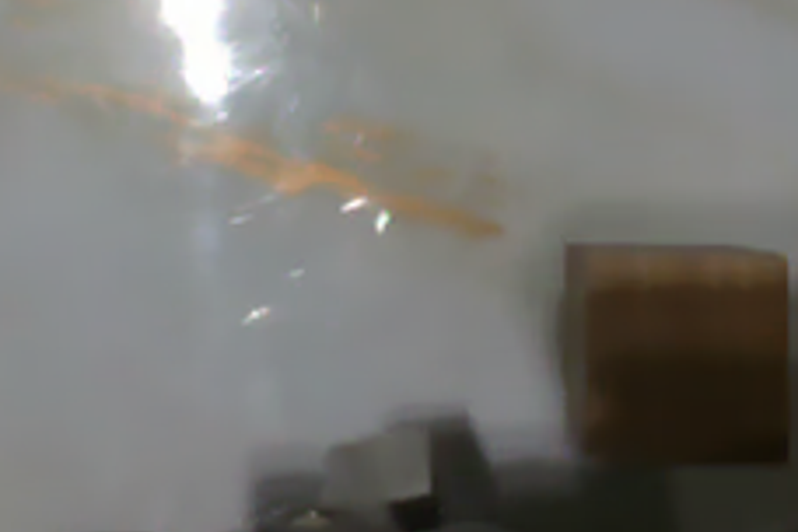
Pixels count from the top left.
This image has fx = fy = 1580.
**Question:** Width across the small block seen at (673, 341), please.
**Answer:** 0.031 metres

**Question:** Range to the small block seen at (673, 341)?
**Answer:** 0.229 metres

